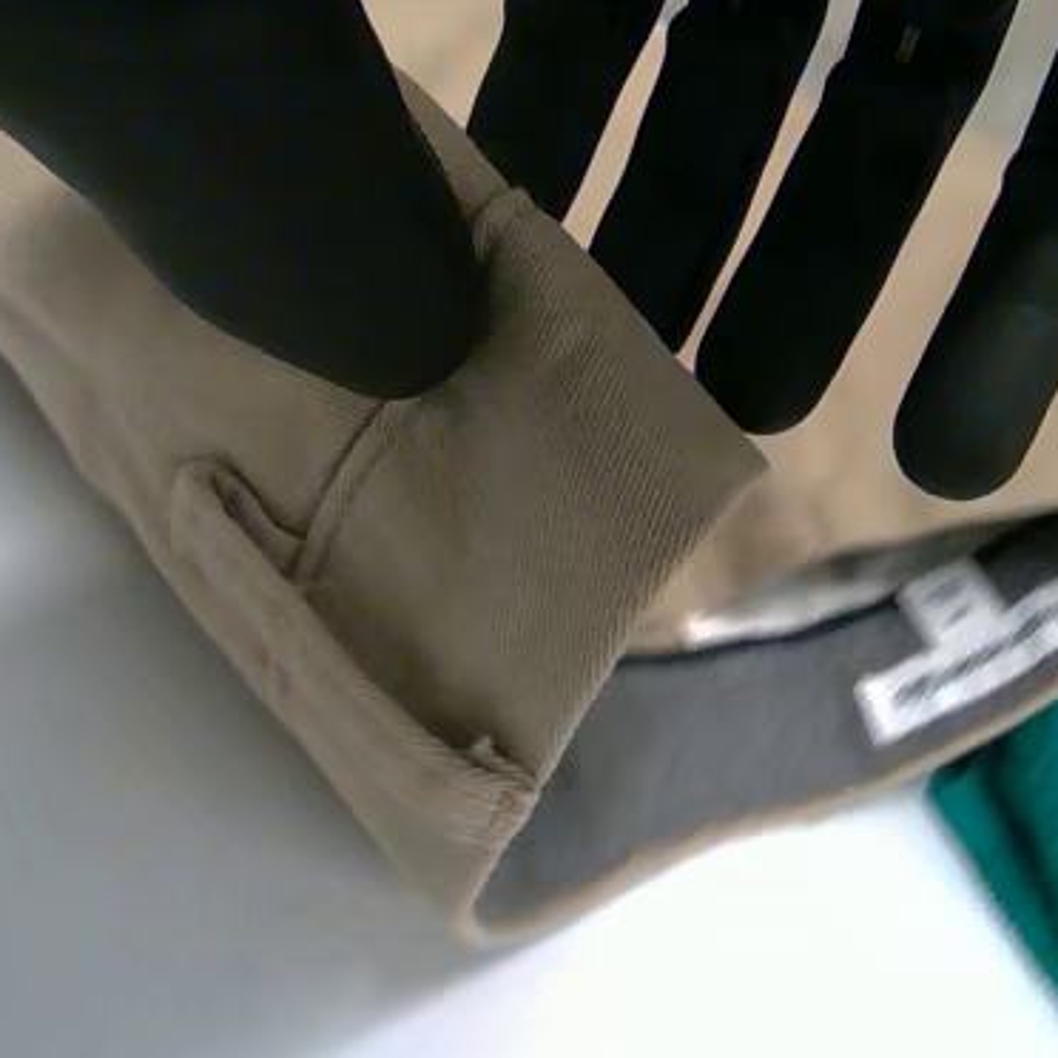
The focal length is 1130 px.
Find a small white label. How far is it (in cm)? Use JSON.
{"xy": [982, 655], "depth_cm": 28.4}
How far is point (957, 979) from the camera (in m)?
0.273
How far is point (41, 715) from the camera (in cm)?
16.4
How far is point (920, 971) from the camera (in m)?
0.265
